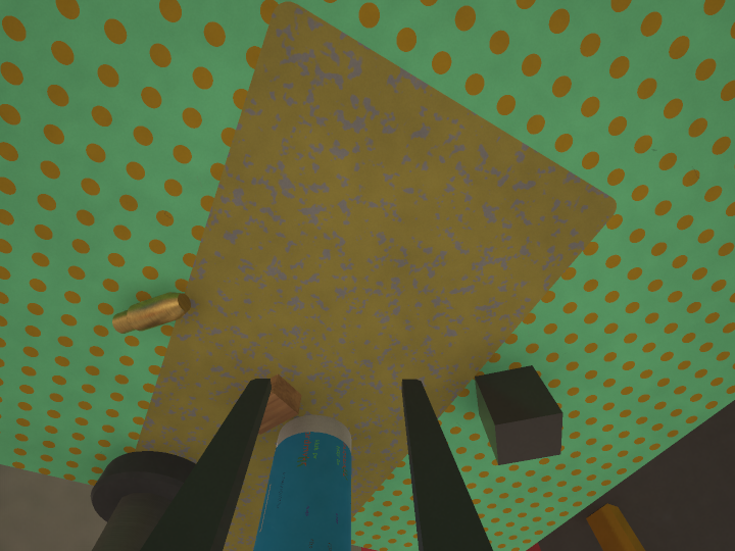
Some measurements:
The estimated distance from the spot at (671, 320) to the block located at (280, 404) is twenty-seven centimetres.
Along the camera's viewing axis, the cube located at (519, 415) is twenty-two centimetres out.
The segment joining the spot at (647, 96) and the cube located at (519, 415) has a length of nineteen centimetres.
